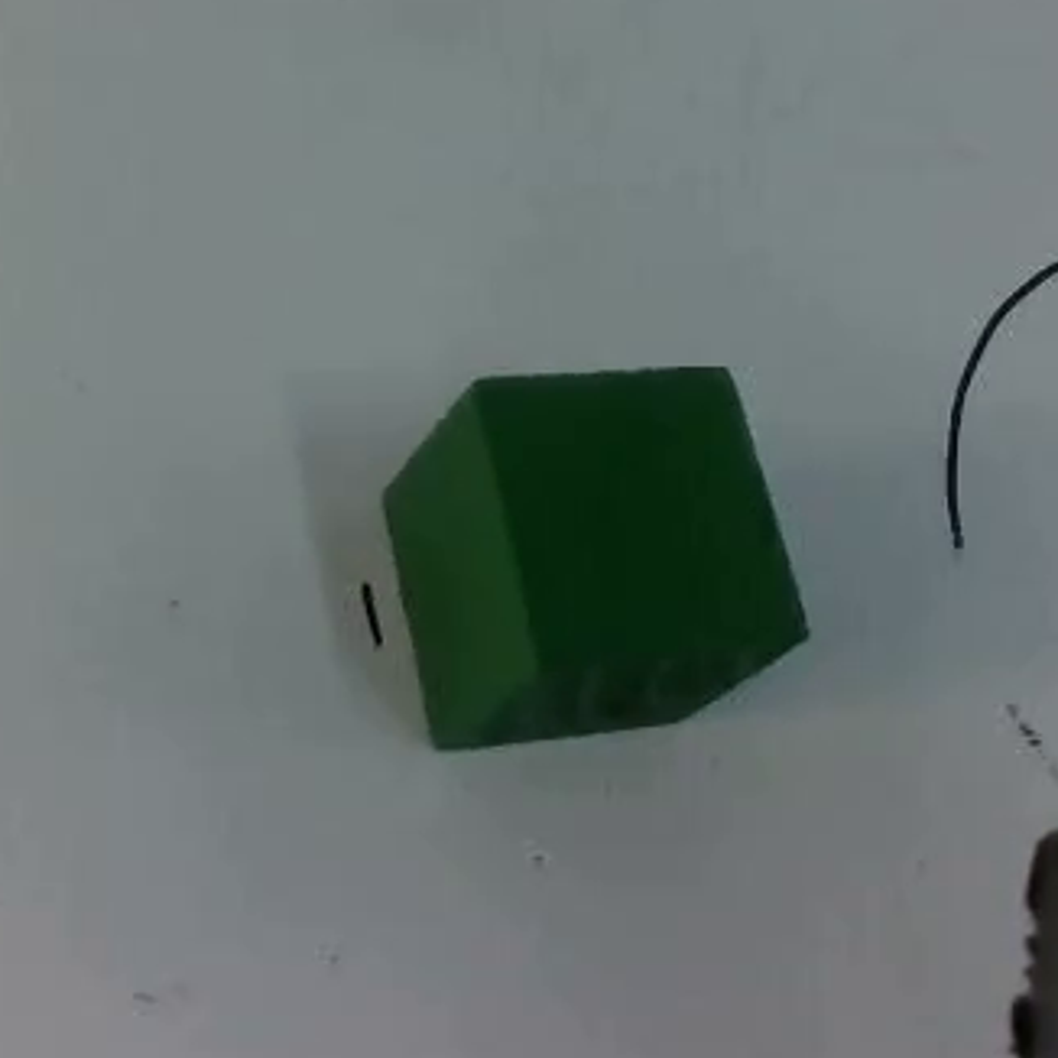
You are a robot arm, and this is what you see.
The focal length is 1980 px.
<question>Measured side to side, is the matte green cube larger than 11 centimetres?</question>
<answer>Nope</answer>
